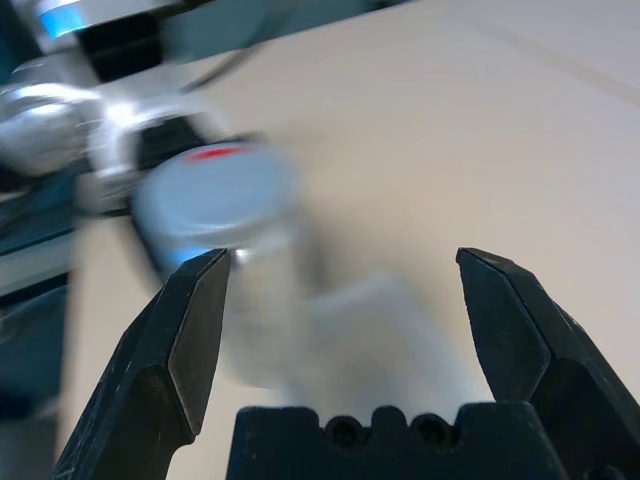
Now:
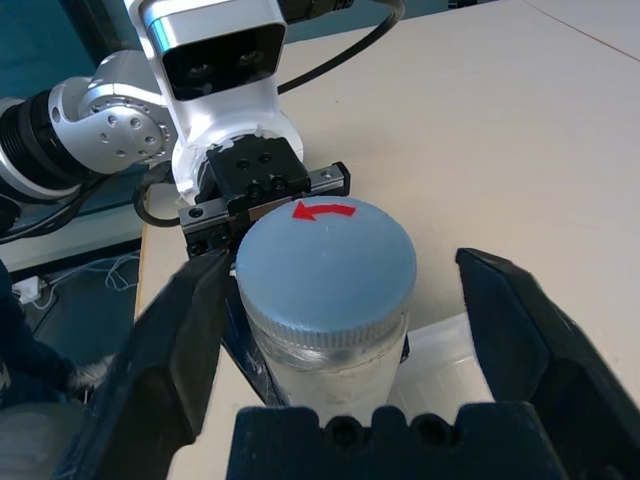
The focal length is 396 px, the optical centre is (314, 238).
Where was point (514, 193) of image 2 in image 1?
[435, 167]
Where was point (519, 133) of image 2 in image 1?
[439, 115]
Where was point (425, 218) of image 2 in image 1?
[356, 196]
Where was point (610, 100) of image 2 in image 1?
[516, 81]
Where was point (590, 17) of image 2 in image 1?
[498, 13]
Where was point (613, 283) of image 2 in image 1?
[520, 233]
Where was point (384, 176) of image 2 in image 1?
[318, 163]
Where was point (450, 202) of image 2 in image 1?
[379, 180]
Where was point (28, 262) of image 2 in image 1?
out of view
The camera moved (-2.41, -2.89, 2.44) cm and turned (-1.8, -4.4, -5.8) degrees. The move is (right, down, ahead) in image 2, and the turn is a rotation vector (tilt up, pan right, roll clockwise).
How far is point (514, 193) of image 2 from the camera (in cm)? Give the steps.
Same point in image 1: (435, 167)
Lens distortion: small
Corrected for the turn = (435, 167) rotated by (1.8, 4.4, 5.8) degrees = (477, 167)
Disparity in x = 477 - 514 = -37 px
Pixels from centre = 477 - 314 = 163 px
Depth = (focal length × move right - pixels from centre × move ahead) / disparity = (396 × (-2.41) - 163 × 2.44) / (-37) = (-954.36 - 397.72) / (-37) = -1352.08 / (-37) = 36.5 cm
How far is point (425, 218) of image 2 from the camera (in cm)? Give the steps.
Same point in image 1: (356, 196)
Lens distortion: small
Corrected for the turn = (356, 196) rotated by (1.8, 4.4, 5.8) degrees = (392, 189)
Disparity in x = 392 - 425 = -33 px
Pixels from centre = 392 - 314 = 78 px
Depth = (focal length × move right - pixels from centre × move ahead) / disparity = (396 × (-2.41) - 78 × 2.44) / (-33) = (-954.36 - 190.32) / (-33) = -1144.68 / (-33) = 34.7 cm
